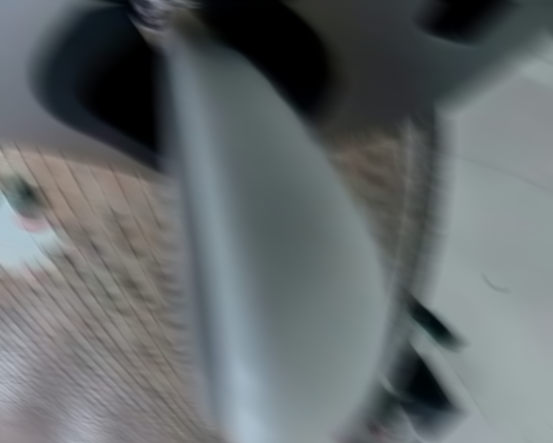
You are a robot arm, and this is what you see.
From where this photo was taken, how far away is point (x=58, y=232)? About 58.3 centimetres
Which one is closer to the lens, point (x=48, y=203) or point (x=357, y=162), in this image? Point (x=48, y=203)
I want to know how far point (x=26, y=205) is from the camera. About 51.2 centimetres
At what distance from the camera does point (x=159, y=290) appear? About 77.0 centimetres
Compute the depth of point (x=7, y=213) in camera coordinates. About 49.6 centimetres
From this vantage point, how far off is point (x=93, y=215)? About 61.7 centimetres
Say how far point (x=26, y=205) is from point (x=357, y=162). About 105.6 centimetres
